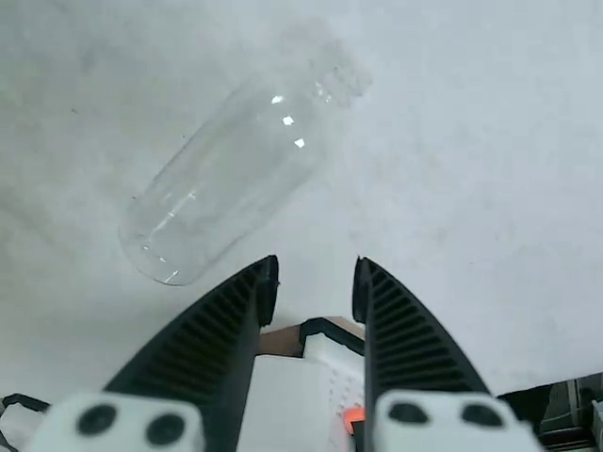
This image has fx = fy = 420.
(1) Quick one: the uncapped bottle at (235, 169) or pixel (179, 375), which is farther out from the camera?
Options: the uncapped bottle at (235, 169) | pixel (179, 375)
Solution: the uncapped bottle at (235, 169)
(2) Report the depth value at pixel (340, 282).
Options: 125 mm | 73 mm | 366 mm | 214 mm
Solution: 214 mm
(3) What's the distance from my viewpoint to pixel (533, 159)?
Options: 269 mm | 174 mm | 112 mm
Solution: 174 mm
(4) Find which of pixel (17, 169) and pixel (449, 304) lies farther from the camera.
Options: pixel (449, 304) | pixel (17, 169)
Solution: pixel (449, 304)
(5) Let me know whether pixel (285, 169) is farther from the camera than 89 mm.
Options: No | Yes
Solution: Yes
